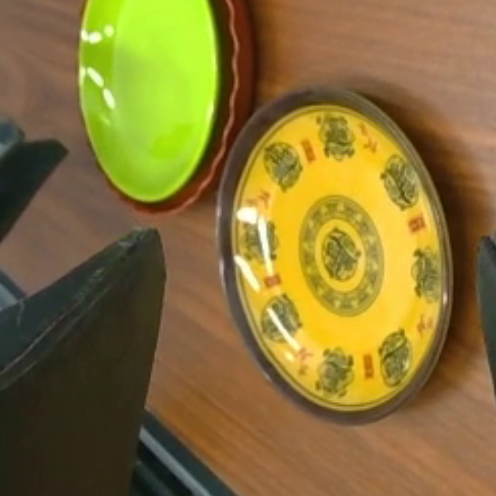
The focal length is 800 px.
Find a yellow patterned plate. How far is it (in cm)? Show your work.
Pixel: (332, 228)
Endpoints: (315, 89), (354, 420)
Span in pixels = √((354 − 315)² + (420 − 89)²) = 333 px
Physical span ≈ 14.7 cm
Distance = focal length × physical span / span in pixels = 800 × 14.7 / 333 = 35.3 cm
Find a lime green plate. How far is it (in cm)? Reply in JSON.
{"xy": [151, 51], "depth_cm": 47.5}
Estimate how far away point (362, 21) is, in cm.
35.5
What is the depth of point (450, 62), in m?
0.321
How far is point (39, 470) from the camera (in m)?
0.089
